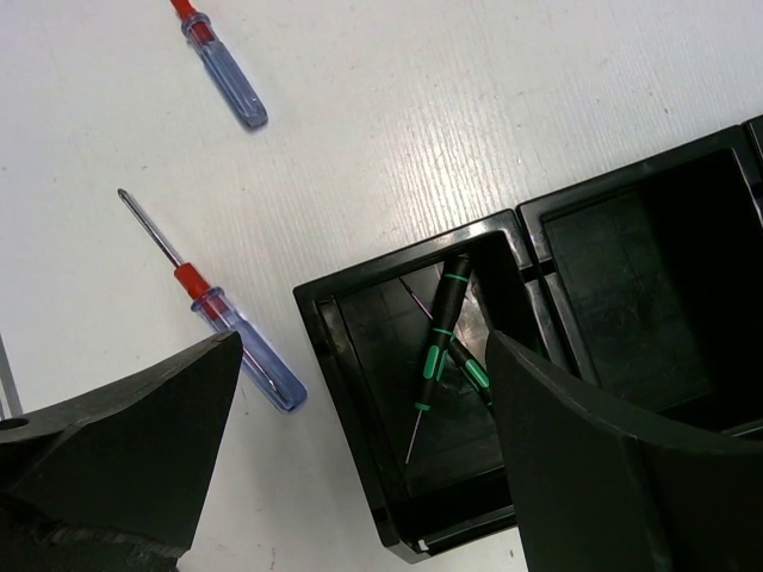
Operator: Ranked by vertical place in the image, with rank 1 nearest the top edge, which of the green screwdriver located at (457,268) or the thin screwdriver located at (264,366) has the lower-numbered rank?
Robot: the green screwdriver
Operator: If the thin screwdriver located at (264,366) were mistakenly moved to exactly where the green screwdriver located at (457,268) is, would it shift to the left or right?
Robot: right
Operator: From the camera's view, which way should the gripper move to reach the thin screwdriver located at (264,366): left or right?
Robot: left
